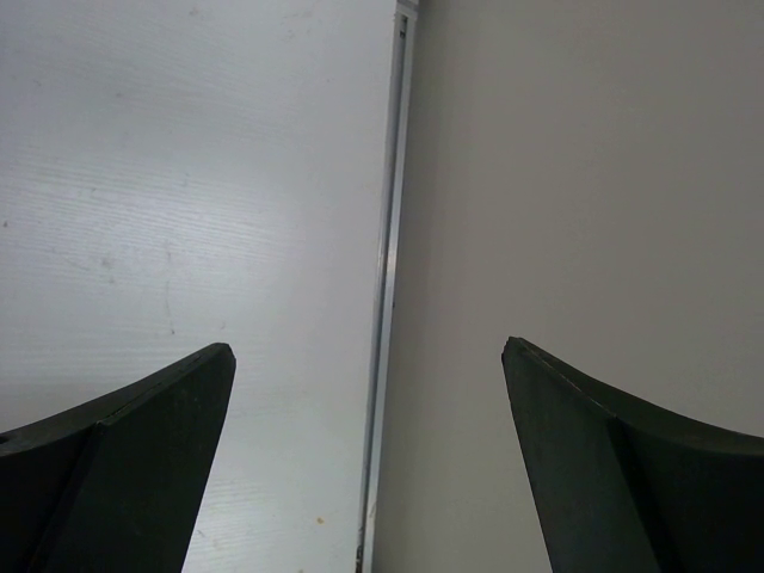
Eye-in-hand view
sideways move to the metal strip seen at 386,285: 0.8 centimeters to the right
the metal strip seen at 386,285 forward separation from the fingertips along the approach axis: 23.5 centimeters
